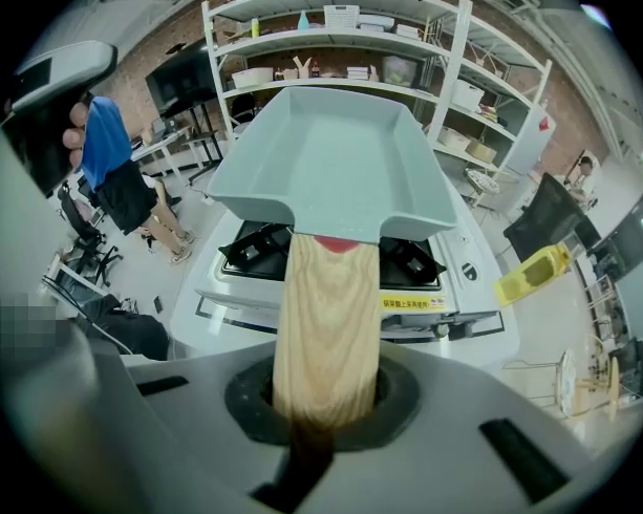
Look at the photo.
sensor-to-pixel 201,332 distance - 18.9cm
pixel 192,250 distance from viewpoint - 129.0cm
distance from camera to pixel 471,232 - 28.7cm
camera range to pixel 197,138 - 147.2cm
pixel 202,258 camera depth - 25.3cm
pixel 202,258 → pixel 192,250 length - 145.6cm
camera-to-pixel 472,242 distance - 15.7cm
